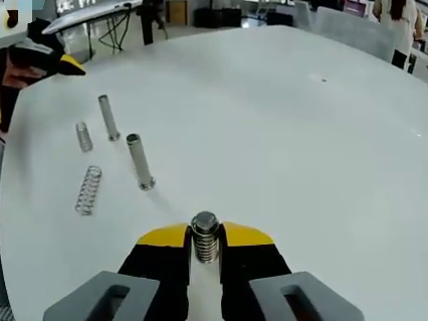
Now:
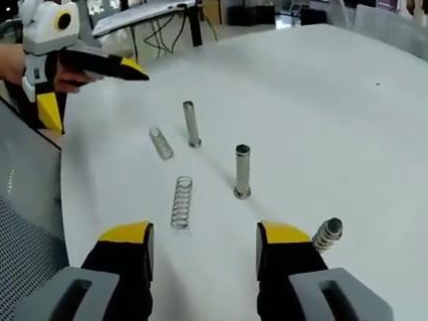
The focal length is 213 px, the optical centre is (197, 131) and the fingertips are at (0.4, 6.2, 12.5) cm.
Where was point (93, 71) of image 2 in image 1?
[38, 67]
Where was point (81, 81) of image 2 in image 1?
[29, 76]
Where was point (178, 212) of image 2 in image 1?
[84, 199]
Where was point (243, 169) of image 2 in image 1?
[137, 158]
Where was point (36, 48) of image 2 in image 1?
out of view
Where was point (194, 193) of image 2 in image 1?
[102, 183]
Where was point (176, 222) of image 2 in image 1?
[81, 208]
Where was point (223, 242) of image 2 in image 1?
[121, 229]
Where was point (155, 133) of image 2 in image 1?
[81, 127]
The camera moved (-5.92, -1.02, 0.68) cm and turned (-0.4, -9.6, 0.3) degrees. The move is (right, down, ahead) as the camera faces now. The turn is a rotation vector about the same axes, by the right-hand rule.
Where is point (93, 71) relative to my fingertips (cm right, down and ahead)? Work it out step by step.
In image 1: (38, 67)
Lens distortion: too large to triangulate
Estimated depth ≈ 24.6 cm
Right of the camera ≈ -13.5 cm
Down from the camera ≈ -7.8 cm
Offset = (right, down, depth) − fingertips = (-13.5, -7.8, 24.6) − (0.4, 6.2, 12.5) = (-13.9, -14.0, 12.1) cm
Between the fingers? no
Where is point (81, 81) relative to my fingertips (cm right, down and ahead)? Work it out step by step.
In image 1: (29, 76)
Lens distortion: too large to triangulate
Estimated depth ≈ 25.2 cm
Right of the camera ≈ -15.7 cm
Down from the camera ≈ -6.9 cm
Offset = (right, down, depth) − fingertips = (-15.7, -6.9, 25.2) − (0.4, 6.2, 12.5) = (-16.1, -13.1, 12.7) cm
Between the fingers? no
